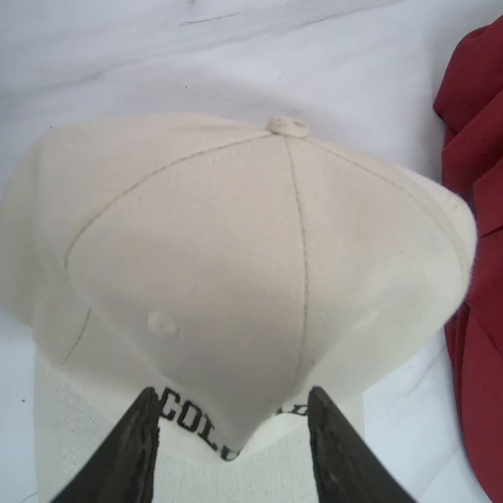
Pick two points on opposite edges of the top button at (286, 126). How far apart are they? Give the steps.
Physical size: about 1.4 cm
Edge pixels: (267, 122), (308, 131)
Size in pixels = sqrt((308 - 267)^2 + (131 - 122)^2) = 42 px
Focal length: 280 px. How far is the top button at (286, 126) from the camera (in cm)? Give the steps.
Depth = focal length * physical size / size in pixels = 280 * 1.4 / 42 = 9.3 cm
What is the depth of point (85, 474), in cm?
6.2
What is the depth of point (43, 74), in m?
0.154
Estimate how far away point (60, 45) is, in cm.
15.8
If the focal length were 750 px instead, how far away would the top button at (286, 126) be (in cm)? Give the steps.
Depth = focal length * physical size / size in pixels = 750 * 1.4 / 42 = 25.0 cm
